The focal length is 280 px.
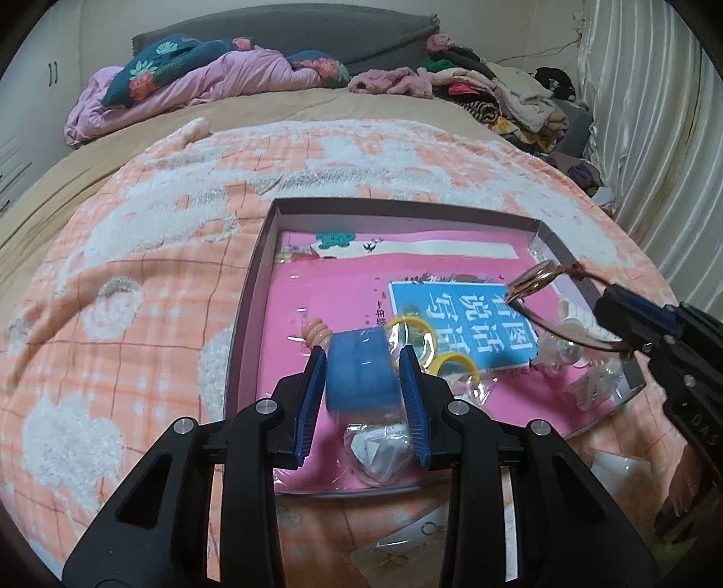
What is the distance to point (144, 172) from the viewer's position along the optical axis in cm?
35.0

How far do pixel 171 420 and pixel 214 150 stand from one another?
17.93 inches

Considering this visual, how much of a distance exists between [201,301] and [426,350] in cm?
16.7

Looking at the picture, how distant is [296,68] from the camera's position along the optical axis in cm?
102.3

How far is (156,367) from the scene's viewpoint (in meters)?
0.149

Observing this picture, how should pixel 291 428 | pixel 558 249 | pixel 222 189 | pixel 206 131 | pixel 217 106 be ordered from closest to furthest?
pixel 291 428 → pixel 558 249 → pixel 222 189 → pixel 206 131 → pixel 217 106

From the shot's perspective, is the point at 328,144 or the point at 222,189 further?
the point at 328,144

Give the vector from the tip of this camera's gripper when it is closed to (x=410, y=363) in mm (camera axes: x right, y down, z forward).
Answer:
(19, -5, -26)

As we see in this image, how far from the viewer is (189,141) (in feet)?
1.490

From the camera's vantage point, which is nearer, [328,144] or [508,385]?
[508,385]

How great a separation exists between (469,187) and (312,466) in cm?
42.0

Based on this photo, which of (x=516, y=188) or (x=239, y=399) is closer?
(x=239, y=399)

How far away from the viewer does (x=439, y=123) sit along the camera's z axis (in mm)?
730

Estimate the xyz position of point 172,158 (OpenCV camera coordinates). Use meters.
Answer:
(-0.330, -0.226, 0.368)

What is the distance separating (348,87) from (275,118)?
667 mm

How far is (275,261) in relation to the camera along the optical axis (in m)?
0.232

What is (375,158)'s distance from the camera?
430 millimetres

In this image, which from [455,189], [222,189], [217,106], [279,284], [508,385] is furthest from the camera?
[217,106]

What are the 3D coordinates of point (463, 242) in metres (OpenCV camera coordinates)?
(0.109, -0.048, 0.278)

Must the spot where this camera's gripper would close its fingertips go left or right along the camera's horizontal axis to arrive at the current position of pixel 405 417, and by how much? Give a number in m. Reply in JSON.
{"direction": "right", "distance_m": 0.021}

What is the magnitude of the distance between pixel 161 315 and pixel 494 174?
1.843 feet

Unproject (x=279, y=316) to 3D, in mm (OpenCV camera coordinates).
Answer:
(-57, 21, 192)

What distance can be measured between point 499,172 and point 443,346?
0.465m

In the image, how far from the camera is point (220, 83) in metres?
0.884

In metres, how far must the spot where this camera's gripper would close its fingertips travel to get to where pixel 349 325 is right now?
0.064

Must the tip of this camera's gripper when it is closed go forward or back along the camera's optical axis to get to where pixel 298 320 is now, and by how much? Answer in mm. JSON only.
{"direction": "forward", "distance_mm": 61}

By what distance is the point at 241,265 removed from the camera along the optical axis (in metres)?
0.220
